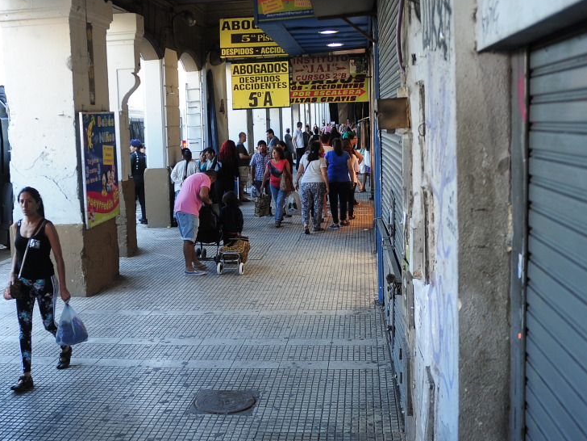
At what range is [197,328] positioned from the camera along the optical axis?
25.2ft

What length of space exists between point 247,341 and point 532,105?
17.0 feet

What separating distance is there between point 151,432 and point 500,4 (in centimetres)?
414

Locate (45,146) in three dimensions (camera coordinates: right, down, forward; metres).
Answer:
(-3.20, -0.95, 8.65)

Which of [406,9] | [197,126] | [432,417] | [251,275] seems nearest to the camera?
[432,417]

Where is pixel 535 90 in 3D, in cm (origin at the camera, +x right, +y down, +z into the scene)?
(81, -44, 239)

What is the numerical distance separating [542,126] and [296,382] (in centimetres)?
419

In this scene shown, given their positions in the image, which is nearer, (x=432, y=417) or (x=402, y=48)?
(x=432, y=417)

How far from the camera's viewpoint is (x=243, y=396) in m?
5.79

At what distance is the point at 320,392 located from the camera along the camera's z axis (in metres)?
5.87

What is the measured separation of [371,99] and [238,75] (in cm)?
383

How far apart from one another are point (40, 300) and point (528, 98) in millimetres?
4940

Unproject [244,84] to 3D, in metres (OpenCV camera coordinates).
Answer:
(-1.06, -2.95, 14.81)

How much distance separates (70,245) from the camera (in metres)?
8.81

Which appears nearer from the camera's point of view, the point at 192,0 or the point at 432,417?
the point at 432,417

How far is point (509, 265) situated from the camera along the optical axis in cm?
267

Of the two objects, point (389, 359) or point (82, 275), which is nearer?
point (389, 359)

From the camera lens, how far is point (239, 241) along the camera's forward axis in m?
10.6

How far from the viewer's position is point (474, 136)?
259 cm

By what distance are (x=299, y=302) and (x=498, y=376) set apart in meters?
5.91

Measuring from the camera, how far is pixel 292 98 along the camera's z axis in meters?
15.7

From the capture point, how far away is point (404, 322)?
5231 mm

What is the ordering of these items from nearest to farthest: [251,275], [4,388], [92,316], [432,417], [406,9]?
[432,417] → [406,9] → [4,388] → [92,316] → [251,275]
